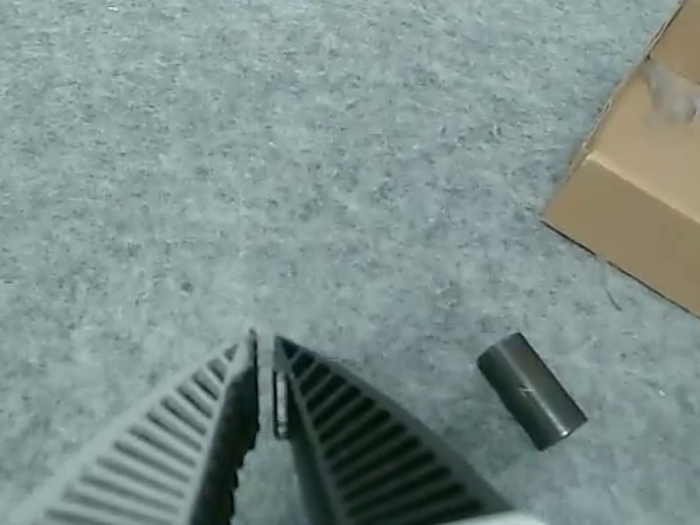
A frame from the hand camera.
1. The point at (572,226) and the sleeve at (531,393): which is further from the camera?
The point at (572,226).
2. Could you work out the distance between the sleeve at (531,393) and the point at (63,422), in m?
0.134 meters.
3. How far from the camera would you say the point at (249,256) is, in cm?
21.4 centimeters.
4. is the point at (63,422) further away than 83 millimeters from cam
Yep.
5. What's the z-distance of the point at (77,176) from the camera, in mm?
207 millimeters.
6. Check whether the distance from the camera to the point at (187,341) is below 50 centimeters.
Yep.
